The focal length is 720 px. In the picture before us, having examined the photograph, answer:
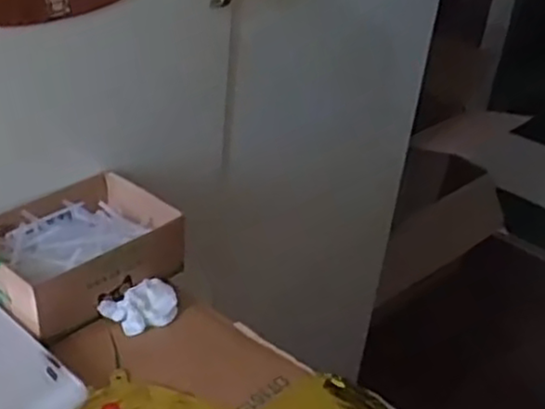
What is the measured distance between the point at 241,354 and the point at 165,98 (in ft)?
1.147

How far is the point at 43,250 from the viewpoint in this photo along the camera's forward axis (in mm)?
680

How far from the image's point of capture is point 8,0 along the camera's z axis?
60.0 centimetres

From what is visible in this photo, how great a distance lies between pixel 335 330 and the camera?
4.786 feet

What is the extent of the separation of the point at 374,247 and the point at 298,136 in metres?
0.255

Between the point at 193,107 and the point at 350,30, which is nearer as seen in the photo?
the point at 193,107

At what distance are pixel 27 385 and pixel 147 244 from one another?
7.00 inches

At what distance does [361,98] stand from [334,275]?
0.351 m

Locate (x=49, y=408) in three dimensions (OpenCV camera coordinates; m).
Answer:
(-0.179, 0.164, 0.560)

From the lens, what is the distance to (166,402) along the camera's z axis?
586 millimetres

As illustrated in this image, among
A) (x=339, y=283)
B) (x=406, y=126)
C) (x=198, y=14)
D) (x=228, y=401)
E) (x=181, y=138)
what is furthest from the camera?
(x=339, y=283)

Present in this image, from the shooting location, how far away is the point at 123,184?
76.2 cm

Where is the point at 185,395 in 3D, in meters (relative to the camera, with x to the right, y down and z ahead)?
(-0.074, 0.159, 0.597)

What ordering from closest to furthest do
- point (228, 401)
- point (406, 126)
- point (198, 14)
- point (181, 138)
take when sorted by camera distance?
point (228, 401)
point (198, 14)
point (181, 138)
point (406, 126)

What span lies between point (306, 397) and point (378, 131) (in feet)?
2.547

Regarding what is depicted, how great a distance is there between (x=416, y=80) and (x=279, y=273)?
474mm

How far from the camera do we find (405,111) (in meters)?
1.278

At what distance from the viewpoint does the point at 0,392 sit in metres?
0.568

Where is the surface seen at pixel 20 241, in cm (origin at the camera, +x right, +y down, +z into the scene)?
(-25.1, 3.7, 69.0)

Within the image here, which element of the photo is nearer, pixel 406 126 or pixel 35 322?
pixel 35 322

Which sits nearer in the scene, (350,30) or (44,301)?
(44,301)

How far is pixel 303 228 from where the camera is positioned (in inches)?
56.91

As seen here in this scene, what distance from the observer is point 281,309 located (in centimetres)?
148.8
